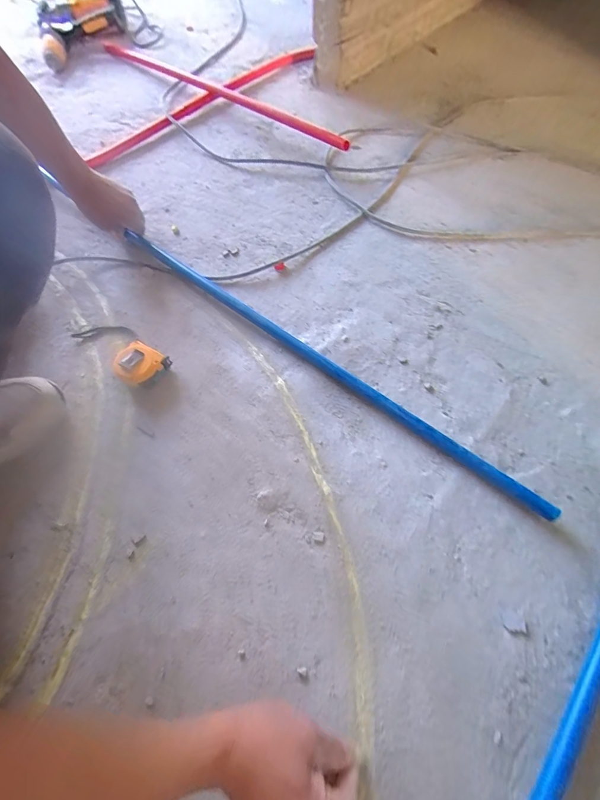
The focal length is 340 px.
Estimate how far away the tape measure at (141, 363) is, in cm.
51.4
